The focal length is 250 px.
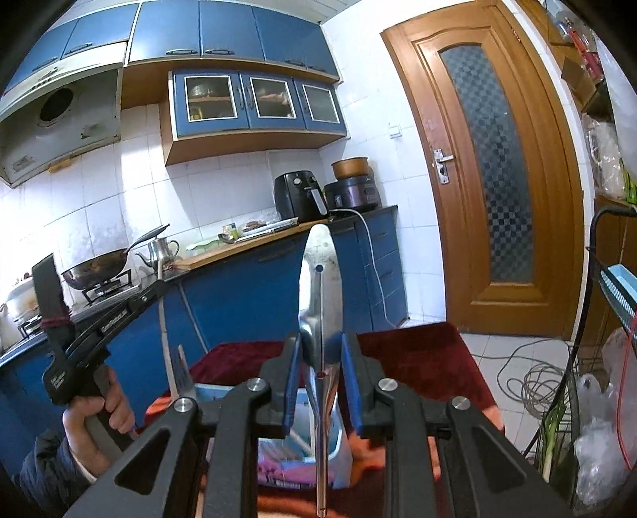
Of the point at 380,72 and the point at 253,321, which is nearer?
the point at 253,321

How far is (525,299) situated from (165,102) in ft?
6.78

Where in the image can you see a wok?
(97,271)

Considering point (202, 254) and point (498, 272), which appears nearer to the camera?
point (202, 254)

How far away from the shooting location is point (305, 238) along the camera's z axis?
997 mm

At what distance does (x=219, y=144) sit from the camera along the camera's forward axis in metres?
1.02

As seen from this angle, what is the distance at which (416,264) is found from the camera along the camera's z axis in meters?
1.46

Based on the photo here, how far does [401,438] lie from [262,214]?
1.46m

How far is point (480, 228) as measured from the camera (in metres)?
1.02

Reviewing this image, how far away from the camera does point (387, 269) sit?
1413 mm

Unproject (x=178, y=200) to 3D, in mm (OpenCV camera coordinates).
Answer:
(-728, -396, 1073)

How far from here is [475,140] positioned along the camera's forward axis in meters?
0.87

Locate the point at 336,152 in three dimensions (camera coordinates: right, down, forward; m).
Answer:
(0.120, -0.885, 1.575)

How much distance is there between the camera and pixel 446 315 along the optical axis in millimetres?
1347

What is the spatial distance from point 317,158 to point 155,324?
1.54m

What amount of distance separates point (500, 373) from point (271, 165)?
174.4cm

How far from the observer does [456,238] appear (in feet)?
3.69

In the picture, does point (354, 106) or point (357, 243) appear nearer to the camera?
point (357, 243)
